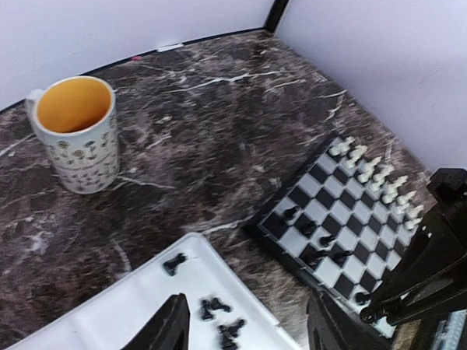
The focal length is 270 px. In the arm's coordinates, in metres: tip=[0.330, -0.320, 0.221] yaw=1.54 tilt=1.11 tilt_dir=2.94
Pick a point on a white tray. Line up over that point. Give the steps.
White tray: pixel (107, 320)
Going straight down, the gripper lands at: (185, 327)
Error right in the image ≈ -0.085 m
Error up in the image ≈ -0.006 m (measured in the arm's xy plane; from this camera angle, the point appears above the landing spot)
Image right, in the arm's axes = (cos(yaw), sin(yaw)) = (cos(1.54), sin(1.54)) = (0.031, 1.000)
Image up, in the arm's axes = (-sin(yaw), cos(yaw)) = (-1.000, 0.031)
Move = error right × image right + error up × image up = -0.085 × (0.031, 1.000) + (-0.006) × (-1.000, 0.031) = (0.003, -0.085) m
New position = tip + move = (0.330, -0.320) + (0.003, -0.085) = (0.333, -0.405) m
Distance to move = √(0.003² + (-0.085)²) = 0.085 m
Lined up before the move (within 0.02 m)? 0.085 ≥ 0.02, so no
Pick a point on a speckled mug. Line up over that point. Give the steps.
Speckled mug: pixel (73, 124)
Going straight down, the gripper lands at: (185, 327)
Error right in the image ≈ -0.169 m
Error up in the image ≈ 0.194 m
Image right, in the arm's axes = (cos(yaw), sin(yaw)) = (cos(1.54), sin(1.54)) = (0.031, 1.000)
Image up, in the arm's axes = (-sin(yaw), cos(yaw)) = (-1.000, 0.031)
Move = error right × image right + error up × image up = -0.169 × (0.031, 1.000) + 0.194 × (-1.000, 0.031) = (-0.199, -0.163) m
New position = tip + move = (0.330, -0.320) + (-0.199, -0.163) = (0.131, -0.483) m
Distance to move = √((-0.199)² + (-0.163)²) = 0.257 m
Lined up before the move (within 0.02 m)? 0.257 ≥ 0.02, so no
